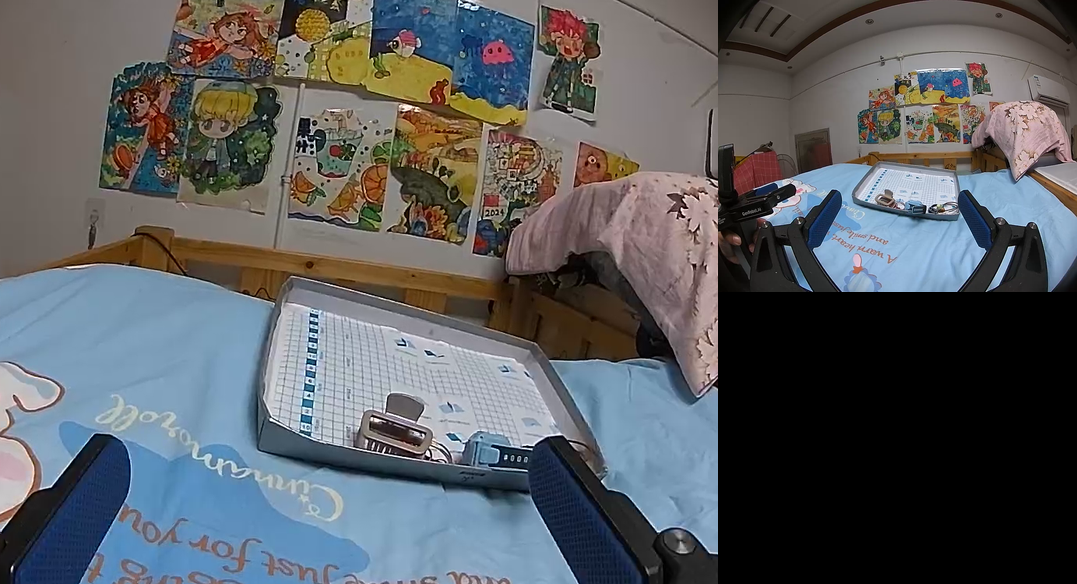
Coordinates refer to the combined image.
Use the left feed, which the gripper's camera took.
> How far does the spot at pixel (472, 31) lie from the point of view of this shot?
~50 inches
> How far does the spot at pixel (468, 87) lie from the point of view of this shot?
~51 inches
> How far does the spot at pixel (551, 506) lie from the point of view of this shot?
~4 inches
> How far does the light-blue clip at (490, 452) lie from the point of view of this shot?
~15 inches
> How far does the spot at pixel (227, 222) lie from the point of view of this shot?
~51 inches
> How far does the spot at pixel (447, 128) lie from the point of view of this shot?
~52 inches
